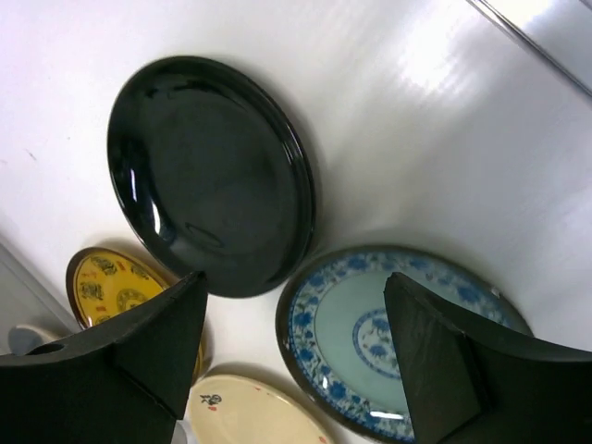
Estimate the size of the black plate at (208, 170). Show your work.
Real size ≈ 14.8 cm
Edges: (146, 67), (277, 286)
Size in pixels = √((277 − 146)² + (286 − 67)²) = 255 px
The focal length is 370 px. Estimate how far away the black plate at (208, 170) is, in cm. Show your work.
Distance = focal length × real size / size in pixels = 370 × 14.8 / 255 = 21.5 cm
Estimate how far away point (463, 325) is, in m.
0.089
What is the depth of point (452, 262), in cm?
18.8
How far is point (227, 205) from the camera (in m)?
0.235
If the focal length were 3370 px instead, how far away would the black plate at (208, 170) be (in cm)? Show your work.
Distance = focal length × real size / size in pixels = 3370 × 14.8 / 255 = 195.6 cm
